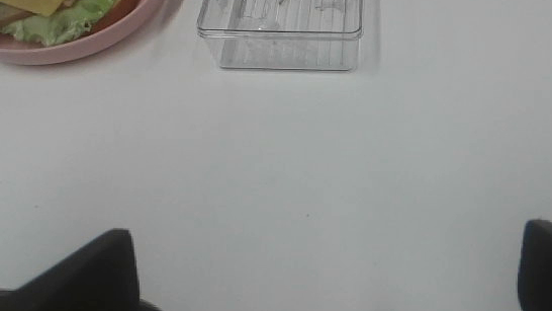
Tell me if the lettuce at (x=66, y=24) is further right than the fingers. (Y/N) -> N
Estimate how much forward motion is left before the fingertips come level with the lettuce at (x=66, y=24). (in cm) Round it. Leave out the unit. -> 35
